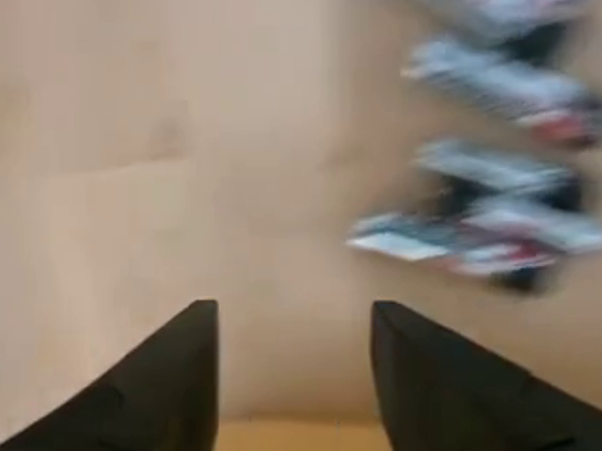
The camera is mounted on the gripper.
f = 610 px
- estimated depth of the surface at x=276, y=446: 0.177 metres
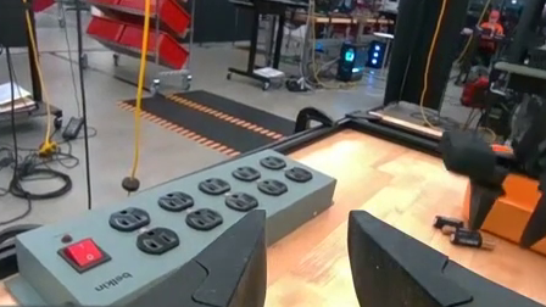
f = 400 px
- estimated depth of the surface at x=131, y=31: 3.603 metres
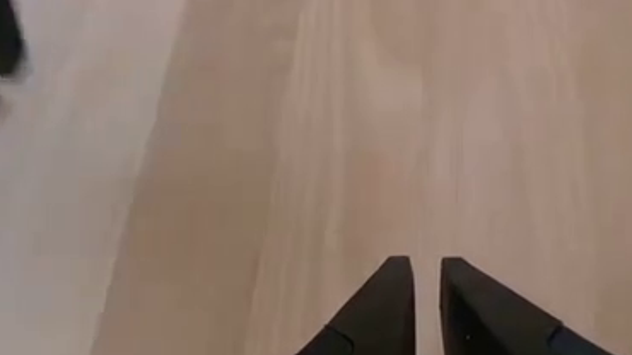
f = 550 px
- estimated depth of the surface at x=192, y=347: 0.160 metres
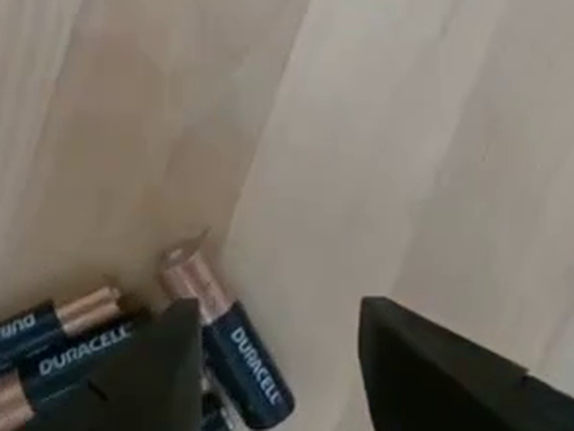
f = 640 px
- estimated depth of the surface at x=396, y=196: 0.159 metres
